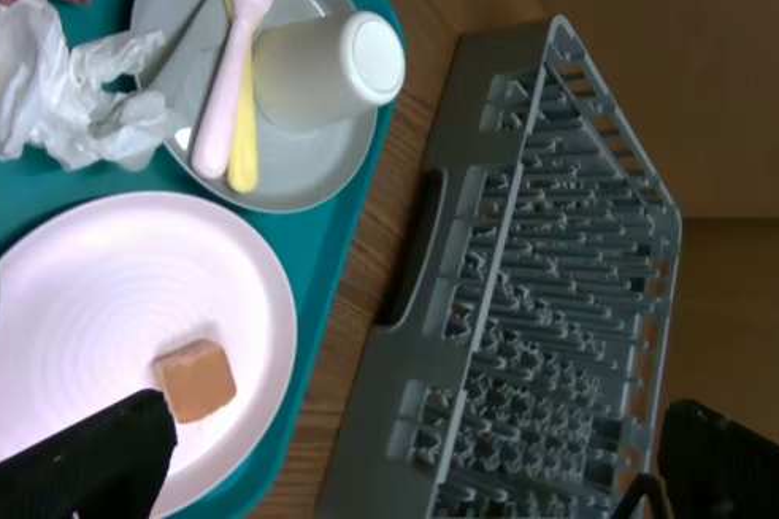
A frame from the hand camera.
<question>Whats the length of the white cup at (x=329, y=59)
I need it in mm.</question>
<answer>101 mm</answer>
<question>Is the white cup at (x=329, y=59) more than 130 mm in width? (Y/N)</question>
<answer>N</answer>
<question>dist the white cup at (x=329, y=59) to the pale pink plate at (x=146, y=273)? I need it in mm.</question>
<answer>166 mm</answer>
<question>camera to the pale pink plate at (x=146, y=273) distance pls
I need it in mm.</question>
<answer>302 mm</answer>
